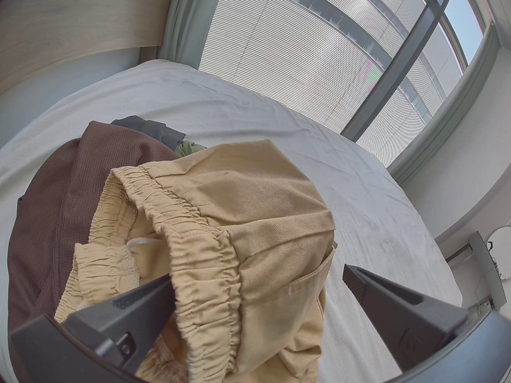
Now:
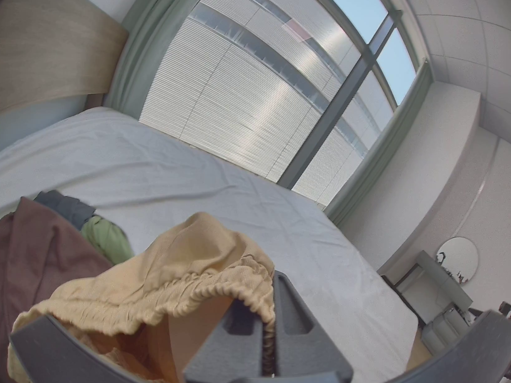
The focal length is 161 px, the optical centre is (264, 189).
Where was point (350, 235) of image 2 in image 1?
[408, 201]
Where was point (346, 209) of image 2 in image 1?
[407, 173]
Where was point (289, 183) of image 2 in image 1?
[353, 136]
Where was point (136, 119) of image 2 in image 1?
[195, 68]
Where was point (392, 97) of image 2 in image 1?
[462, 54]
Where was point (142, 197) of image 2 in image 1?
[226, 130]
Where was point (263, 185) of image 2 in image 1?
[330, 133]
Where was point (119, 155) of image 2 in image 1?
[191, 94]
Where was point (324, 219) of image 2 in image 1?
[389, 177]
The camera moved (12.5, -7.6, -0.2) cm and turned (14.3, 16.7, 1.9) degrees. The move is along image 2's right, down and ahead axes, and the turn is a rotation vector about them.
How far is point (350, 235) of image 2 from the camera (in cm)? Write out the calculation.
Same point in image 1: (408, 201)
Lens distortion: too large to triangulate
Depth by eye ~ 188.1 cm
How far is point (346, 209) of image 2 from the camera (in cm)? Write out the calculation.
Same point in image 1: (407, 173)
Lens distortion: too large to triangulate
Depth by eye ~ 187.2 cm
